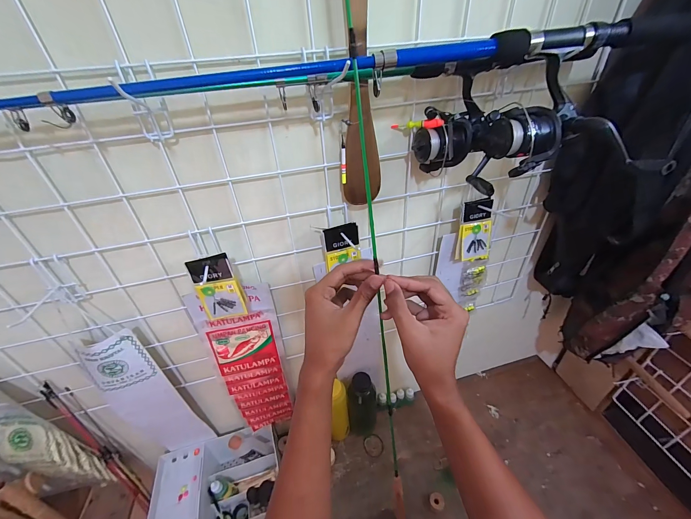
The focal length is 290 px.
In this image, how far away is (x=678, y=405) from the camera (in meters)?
0.597

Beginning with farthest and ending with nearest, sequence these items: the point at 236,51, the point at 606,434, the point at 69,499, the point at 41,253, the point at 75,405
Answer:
1. the point at 606,434
2. the point at 69,499
3. the point at 75,405
4. the point at 41,253
5. the point at 236,51

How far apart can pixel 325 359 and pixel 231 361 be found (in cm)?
25.9

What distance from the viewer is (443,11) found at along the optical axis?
0.329m

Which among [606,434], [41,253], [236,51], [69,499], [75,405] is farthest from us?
[606,434]

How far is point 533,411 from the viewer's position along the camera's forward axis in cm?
72.6

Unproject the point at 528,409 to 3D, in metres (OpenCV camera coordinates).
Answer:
(0.458, 0.374, 0.731)

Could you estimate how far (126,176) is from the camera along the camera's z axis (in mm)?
330

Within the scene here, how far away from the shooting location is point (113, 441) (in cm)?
54.6

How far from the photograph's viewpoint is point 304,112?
34.1cm

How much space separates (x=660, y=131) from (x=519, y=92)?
162mm

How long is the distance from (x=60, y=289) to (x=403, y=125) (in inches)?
18.70

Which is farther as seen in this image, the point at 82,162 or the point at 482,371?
the point at 482,371

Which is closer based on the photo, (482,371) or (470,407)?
(470,407)

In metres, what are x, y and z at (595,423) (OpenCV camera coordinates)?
(0.589, 0.387, 0.690)

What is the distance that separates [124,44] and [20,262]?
0.273 m

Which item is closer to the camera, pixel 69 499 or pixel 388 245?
pixel 388 245

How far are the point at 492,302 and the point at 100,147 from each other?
2.307 feet

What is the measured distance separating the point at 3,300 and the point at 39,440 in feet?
0.791

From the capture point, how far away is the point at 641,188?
35.4cm

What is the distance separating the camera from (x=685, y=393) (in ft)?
1.935

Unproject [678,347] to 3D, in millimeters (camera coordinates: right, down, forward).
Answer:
(671, 177, 591)

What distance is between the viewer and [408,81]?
35.0cm
